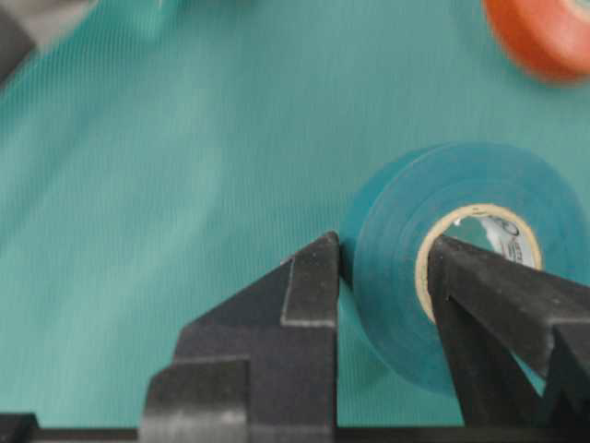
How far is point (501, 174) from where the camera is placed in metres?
0.156

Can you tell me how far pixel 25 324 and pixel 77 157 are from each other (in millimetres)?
56

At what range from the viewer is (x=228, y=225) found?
8.16 inches

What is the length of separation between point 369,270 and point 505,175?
0.143 ft

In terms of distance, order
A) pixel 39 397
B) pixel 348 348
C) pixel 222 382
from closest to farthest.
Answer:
pixel 222 382 < pixel 39 397 < pixel 348 348

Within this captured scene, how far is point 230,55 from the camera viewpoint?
0.210 meters

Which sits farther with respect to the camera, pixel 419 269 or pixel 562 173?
pixel 562 173

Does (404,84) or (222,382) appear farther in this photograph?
(404,84)

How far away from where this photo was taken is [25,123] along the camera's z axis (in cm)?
19.0

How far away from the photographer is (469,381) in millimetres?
129

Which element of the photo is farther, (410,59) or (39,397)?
(410,59)

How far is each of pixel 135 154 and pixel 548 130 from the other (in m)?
0.160

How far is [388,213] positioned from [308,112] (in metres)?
0.076

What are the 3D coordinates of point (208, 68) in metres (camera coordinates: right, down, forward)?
(-0.029, -0.056, 0.208)

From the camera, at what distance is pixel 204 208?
8.10 inches

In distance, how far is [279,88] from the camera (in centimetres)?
21.4

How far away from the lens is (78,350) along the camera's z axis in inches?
7.63

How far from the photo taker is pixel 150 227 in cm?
20.1

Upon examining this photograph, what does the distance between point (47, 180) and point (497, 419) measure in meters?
0.151

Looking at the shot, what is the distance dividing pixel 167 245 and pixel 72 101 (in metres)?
0.056

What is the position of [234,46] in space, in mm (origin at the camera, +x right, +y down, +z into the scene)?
(-20, -65, 211)

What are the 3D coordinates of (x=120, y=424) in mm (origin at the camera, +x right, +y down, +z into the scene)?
(-56, 63, 196)

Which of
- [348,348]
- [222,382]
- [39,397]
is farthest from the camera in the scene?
[348,348]
